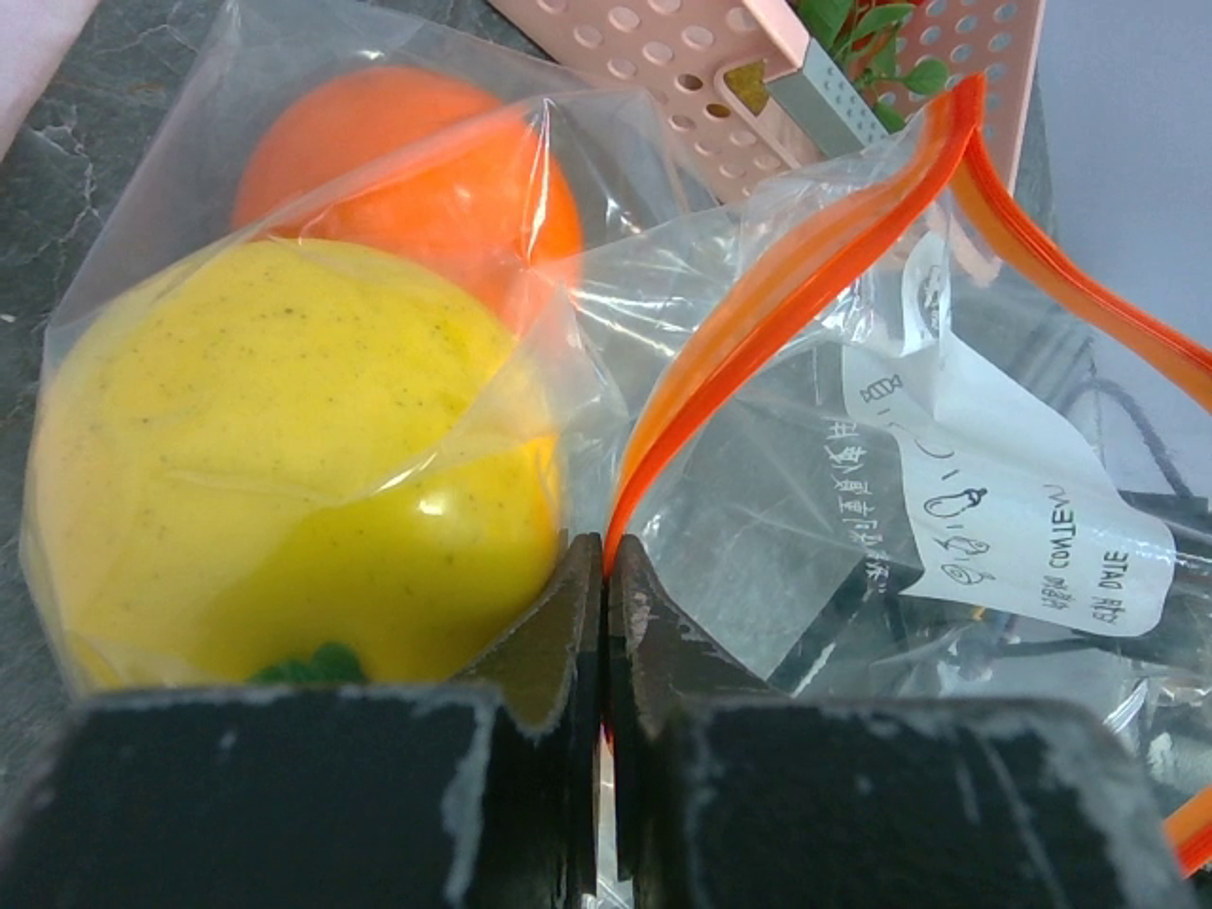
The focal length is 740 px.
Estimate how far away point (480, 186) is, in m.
0.179
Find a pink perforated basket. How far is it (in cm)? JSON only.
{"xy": [675, 48], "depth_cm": 20.8}
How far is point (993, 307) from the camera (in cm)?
53.1
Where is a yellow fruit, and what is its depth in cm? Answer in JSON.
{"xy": [247, 497], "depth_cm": 10.1}
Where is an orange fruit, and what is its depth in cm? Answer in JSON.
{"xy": [474, 203], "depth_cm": 17.7}
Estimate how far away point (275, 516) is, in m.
0.101
